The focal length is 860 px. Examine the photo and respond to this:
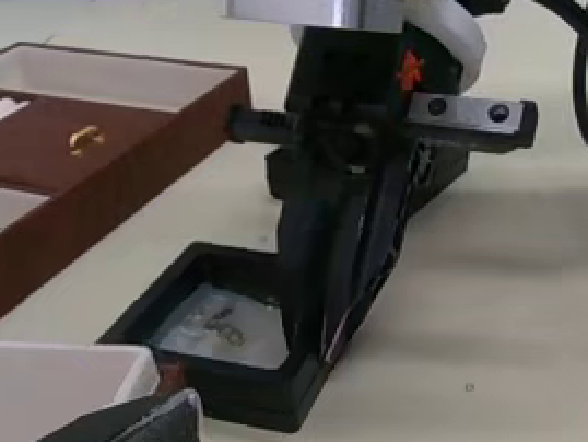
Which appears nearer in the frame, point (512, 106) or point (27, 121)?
point (512, 106)

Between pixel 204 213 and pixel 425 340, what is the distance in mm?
138

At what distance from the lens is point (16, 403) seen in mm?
223

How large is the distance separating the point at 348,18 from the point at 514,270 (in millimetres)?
142

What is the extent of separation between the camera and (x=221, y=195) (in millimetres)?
408

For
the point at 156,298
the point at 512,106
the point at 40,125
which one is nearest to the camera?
the point at 512,106

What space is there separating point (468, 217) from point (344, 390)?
4.80 inches

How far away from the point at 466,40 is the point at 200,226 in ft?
0.46

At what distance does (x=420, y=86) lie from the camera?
311 mm

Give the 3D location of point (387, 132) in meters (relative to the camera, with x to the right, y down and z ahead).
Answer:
(0.029, -0.026, 0.263)

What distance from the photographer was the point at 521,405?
258mm

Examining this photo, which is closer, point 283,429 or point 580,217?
point 283,429

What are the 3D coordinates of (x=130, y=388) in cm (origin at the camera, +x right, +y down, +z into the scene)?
(-3.8, 3.9, 20.7)

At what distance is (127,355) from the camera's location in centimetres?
21.1

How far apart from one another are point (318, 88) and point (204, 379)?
9.4 cm

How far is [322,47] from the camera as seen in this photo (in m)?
0.26

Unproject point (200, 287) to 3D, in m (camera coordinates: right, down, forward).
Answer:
(-0.033, 0.024, 0.321)

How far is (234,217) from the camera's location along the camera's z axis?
39.0 cm

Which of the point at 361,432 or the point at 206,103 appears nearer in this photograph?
the point at 361,432

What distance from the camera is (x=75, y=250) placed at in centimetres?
36.9

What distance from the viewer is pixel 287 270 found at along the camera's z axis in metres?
0.27

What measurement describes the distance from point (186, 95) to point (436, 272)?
0.645ft

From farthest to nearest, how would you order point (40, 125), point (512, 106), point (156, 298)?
point (40, 125) → point (156, 298) → point (512, 106)
